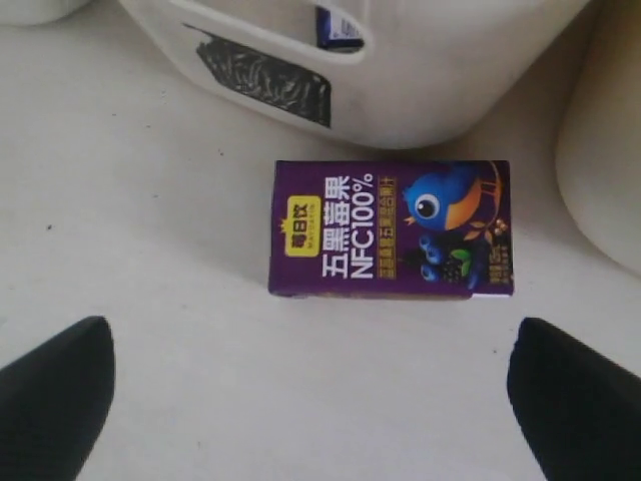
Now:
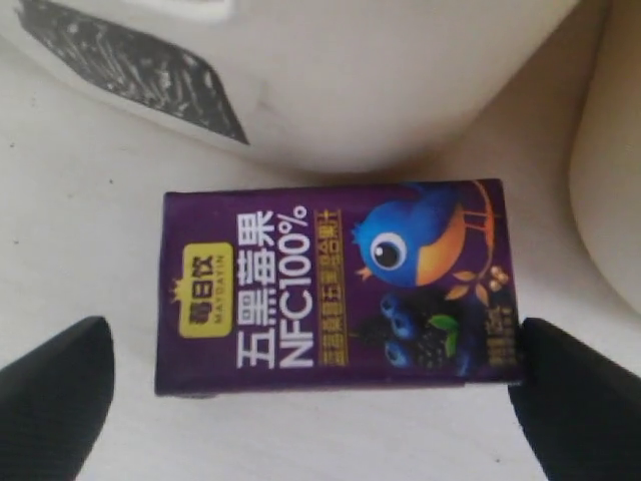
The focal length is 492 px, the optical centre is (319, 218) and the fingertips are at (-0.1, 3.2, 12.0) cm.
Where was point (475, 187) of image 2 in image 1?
[489, 165]
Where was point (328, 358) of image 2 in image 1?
[382, 273]
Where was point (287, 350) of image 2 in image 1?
[356, 267]
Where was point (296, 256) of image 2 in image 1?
[364, 207]
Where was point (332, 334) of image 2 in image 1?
[386, 259]
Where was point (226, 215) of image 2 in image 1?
[317, 178]
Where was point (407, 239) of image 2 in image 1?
[440, 199]
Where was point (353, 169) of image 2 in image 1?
[397, 147]
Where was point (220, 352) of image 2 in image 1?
[312, 266]
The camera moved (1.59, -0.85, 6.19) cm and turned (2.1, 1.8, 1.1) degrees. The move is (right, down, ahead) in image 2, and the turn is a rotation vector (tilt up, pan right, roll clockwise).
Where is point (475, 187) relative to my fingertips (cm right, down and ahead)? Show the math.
Match in image 1: (489, 165)
Lens distortion: small
With the camera's turn undone = (489, 165) rotated by (-2.1, -1.8, -1.1) degrees = (470, 181)
Shift in y = 181 - 187 = -6 px, too small to triangulate
Depth by eye ≈ 12.0 cm
Right of the camera = (x - centre x) × depth / focal length = (475 - 319) × 12.0 / 492 = 3.8 cm
Down from the camera = (y - centre y) × depth / focal length = (187 - 218) × 12.0 / 492 = -0.8 cm
From the fingertips = (right, down, depth) - fingertips = (3.8, -0.8, 12.0) - (-0.1, 3.2, 12.0) = (3.9, -4.0, 0.0) cm
Between the fingers? no
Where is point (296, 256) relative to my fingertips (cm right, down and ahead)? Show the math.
Match in image 1: (364, 207)
Lens distortion: small
With the camera's turn undone = (364, 207) rotated by (-2.1, -1.8, -1.1) degrees = (348, 224)
Shift in x = 348 - 296 = 52 px
Pixels from centre = 348 - 319 = 29 px
Depth = (focal length × move right - pixels from centre × move ahead) / shift = (492 × 1.59 - 29 × 6.19) / 52 = (782.28 - 179.51) / 52 = 602.77 / 52 = 11.6 cm
Right of the camera = (x - centre x) × depth / focal length = (296 - 319) × 11.6 / 492 = -0.5 cm
Down from the camera = (y - centre y) × depth / focal length = (256 - 218) × 11.6 / 492 = 0.9 cm
From the fingertips = (right, down, depth) - fingertips = (-0.5, 0.9, 11.6) - (-0.1, 3.2, 12.0) = (-0.4, -2.3, -0.4) cm
Between the fingers? no
